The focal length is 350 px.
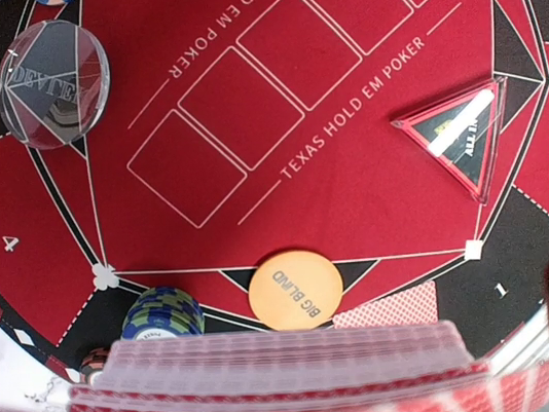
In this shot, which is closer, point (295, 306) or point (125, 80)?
point (125, 80)

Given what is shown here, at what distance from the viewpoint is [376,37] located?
14.1 cm

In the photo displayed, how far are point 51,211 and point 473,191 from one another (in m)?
0.221

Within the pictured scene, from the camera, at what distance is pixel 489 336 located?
20.2cm

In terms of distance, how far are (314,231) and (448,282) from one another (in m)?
0.091

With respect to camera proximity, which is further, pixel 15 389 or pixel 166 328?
pixel 15 389

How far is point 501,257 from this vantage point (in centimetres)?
18.2

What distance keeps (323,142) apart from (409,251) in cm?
7.6

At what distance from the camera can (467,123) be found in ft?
0.493

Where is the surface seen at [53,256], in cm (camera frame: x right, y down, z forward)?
(-11.9, 2.6, 16.1)

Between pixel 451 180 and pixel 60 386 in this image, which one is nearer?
pixel 451 180

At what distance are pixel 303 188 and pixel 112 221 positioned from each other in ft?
0.310

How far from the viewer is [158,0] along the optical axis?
13.0 centimetres

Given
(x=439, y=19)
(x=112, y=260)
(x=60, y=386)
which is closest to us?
(x=439, y=19)

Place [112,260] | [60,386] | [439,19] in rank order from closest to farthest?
[439,19] → [112,260] → [60,386]

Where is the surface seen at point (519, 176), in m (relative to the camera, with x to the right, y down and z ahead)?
(0.142, -0.018, 0.167)

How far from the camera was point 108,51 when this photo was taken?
0.135m

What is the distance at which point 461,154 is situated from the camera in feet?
0.510

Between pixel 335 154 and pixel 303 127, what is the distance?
0.019 meters

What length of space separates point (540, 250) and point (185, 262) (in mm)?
222

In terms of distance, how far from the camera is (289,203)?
0.162 meters

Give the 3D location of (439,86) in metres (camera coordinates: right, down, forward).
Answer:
(0.080, -0.059, 0.149)

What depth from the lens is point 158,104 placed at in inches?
5.67
